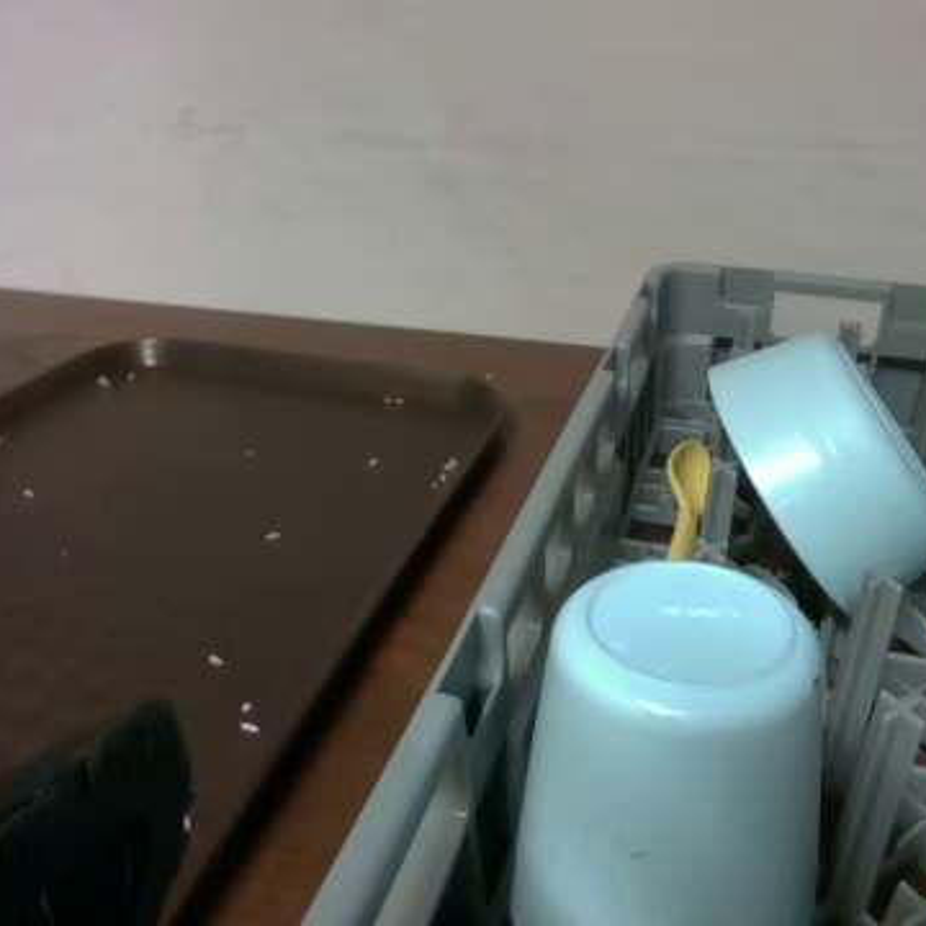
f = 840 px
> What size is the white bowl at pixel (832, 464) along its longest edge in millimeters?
About 98 millimeters.
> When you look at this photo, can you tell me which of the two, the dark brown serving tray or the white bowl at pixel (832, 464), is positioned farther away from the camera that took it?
The dark brown serving tray.
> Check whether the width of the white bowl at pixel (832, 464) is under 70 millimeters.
Yes.
